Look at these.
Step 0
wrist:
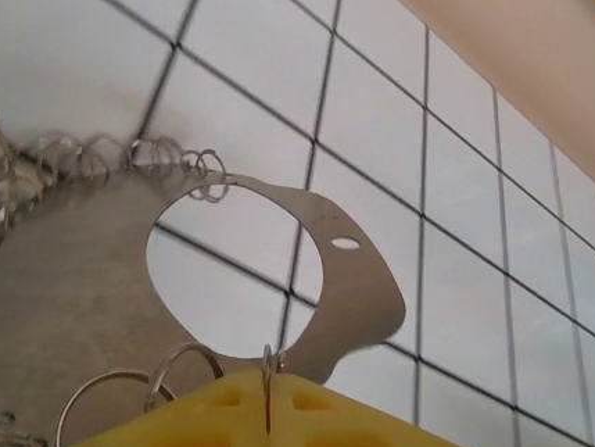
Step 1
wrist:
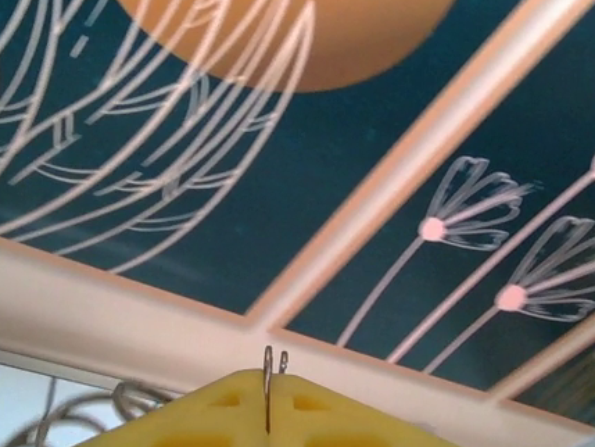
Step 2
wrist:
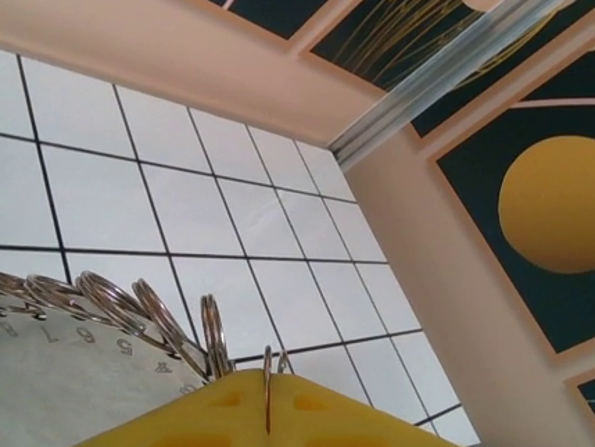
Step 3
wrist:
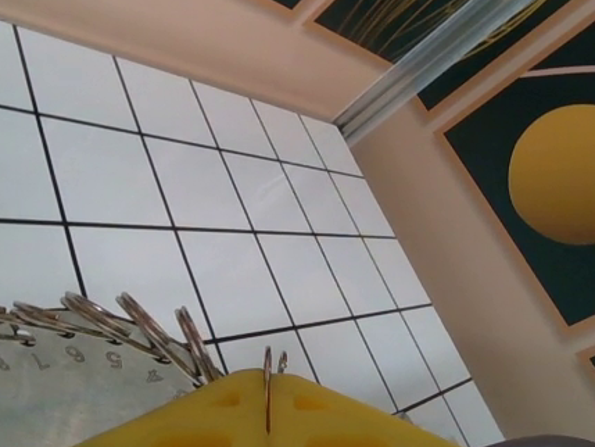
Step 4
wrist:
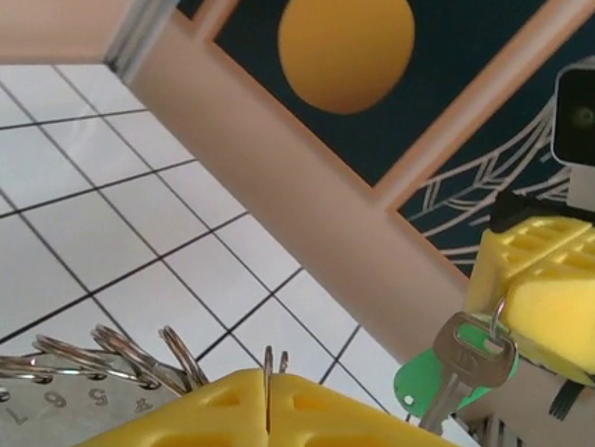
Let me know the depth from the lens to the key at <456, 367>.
Approx. 19.5 cm
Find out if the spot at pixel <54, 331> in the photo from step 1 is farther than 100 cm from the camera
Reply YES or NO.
NO
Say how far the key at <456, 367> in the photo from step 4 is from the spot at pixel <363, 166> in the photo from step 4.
Approx. 55.4 cm
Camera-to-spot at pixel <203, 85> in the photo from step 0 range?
Approx. 28.5 cm
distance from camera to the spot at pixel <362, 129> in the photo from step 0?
Approx. 36.8 cm
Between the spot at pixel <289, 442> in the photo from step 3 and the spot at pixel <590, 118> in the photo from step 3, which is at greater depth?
The spot at pixel <590, 118> in the photo from step 3
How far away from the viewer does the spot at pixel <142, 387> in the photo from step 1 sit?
Approx. 51.7 cm
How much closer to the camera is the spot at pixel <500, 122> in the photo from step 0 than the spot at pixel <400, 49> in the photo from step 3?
28.2 cm
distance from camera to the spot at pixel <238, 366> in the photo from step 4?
Approx. 51.0 cm
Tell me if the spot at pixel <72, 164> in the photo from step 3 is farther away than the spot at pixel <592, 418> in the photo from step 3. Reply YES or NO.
NO
